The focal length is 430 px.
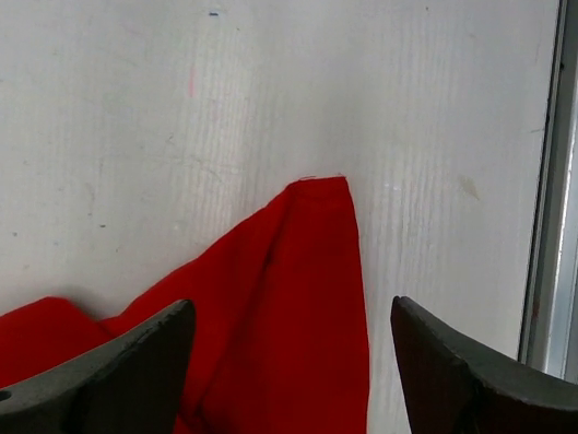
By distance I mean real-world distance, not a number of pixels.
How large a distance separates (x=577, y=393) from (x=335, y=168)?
15.1 cm

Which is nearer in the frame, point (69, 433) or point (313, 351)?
point (69, 433)

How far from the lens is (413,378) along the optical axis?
11.7 cm

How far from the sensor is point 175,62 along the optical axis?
20.7cm

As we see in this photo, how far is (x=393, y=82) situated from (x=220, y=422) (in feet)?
0.596

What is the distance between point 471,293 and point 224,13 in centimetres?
17.9

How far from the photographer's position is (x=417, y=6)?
20.2cm

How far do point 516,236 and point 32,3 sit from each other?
25.6 centimetres

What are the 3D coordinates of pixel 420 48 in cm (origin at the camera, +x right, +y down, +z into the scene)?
(6.3, -8.0, 20.2)

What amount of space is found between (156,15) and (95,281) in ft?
0.426

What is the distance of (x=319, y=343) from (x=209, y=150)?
10.6 cm

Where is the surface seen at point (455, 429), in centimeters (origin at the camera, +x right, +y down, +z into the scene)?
(3.4, 4.4, 8.3)

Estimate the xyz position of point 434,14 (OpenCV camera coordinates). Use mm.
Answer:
(70, -97, 202)

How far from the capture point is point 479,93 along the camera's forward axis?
0.201m

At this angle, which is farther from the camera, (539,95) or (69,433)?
(539,95)

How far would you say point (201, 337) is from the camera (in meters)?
0.200

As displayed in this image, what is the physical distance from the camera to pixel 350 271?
7.93 inches

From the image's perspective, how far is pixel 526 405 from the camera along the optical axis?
2.24 inches

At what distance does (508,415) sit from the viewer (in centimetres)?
6.1

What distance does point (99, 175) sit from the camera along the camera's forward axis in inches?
8.26
